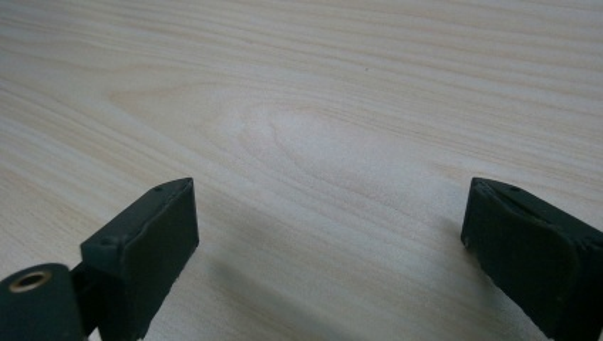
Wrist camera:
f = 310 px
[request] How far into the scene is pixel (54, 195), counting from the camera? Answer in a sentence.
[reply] The camera is 13.0cm from pixel (54, 195).
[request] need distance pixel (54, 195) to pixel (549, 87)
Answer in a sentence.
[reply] It's about 21.0cm.
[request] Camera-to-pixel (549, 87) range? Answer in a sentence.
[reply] It's 12.5cm away.
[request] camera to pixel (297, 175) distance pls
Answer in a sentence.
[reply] It's about 11.9cm away.
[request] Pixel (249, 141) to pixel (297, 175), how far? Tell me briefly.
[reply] Just about 2.7cm.
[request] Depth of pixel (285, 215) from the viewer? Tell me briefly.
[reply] 11.2cm or so.
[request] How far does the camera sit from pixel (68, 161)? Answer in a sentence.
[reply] Pixel (68, 161) sits about 13.8cm away.
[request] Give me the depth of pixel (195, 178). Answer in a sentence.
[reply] I'd estimate 12.5cm.
